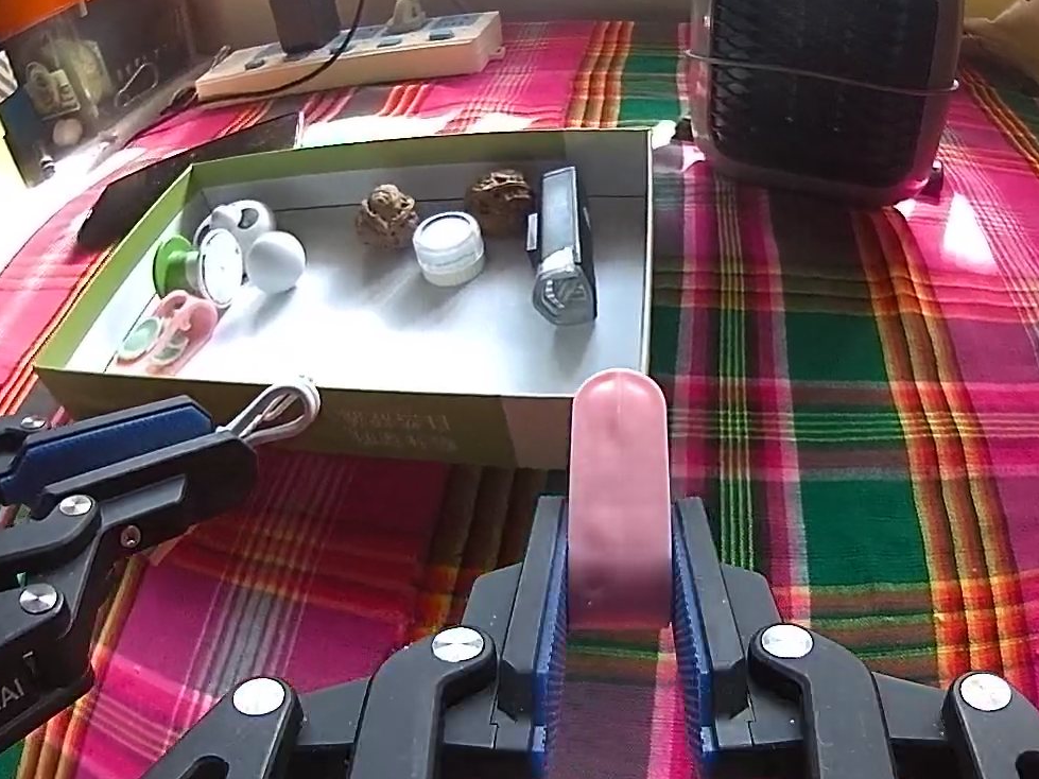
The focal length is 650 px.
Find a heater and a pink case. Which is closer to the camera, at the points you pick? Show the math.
Heater: at (825, 51), depth ≈ 23.4 cm
Pink case: at (620, 491), depth ≈ 11.0 cm
Depths: 11.0 < 23.4
Closer: pink case
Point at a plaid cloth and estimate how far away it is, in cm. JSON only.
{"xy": [989, 491], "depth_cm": 17.8}
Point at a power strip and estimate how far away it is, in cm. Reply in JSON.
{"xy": [352, 56], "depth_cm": 41.1}
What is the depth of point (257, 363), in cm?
22.7
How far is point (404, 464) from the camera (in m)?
0.196
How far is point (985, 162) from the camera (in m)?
0.325
